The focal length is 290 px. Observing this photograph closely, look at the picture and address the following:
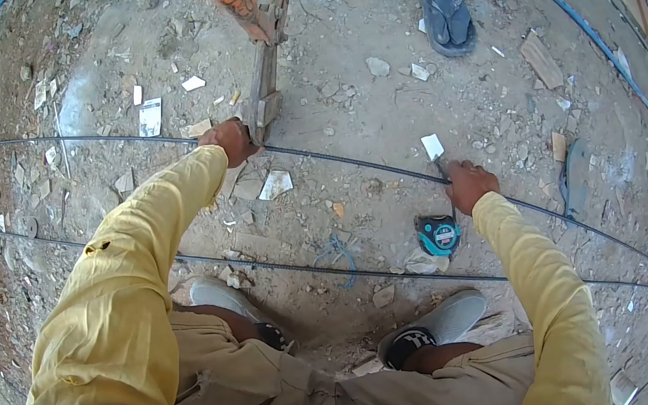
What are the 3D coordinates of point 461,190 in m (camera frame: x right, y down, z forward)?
(0.236, -0.024, 0.458)

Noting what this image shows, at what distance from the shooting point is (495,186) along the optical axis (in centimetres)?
43.9

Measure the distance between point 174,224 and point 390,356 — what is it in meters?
0.489

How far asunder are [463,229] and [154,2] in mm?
903

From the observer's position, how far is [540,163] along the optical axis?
555 millimetres

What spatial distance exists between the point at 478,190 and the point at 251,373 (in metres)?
0.424

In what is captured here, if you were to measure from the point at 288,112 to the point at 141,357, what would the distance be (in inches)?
19.91

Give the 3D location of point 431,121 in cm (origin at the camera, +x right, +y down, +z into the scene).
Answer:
(22.0, -16.5, 54.7)

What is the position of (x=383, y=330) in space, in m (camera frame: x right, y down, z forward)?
(0.140, 0.283, 0.601)

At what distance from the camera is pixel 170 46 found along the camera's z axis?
55.8 centimetres

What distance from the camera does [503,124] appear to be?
1.782 feet

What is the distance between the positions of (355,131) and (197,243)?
410 mm

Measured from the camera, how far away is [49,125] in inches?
21.77

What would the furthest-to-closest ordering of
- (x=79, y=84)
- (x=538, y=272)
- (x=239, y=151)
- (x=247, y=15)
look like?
1. (x=79, y=84)
2. (x=239, y=151)
3. (x=247, y=15)
4. (x=538, y=272)

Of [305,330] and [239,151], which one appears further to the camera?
[305,330]

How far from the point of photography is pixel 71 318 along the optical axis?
125 mm

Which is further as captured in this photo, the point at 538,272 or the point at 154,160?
the point at 154,160

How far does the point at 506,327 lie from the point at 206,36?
1012 mm

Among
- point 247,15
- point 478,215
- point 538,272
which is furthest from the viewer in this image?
point 478,215

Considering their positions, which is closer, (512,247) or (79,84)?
(512,247)

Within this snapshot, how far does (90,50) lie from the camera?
526 millimetres

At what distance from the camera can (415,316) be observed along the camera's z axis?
597 millimetres

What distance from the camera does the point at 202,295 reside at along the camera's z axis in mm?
546
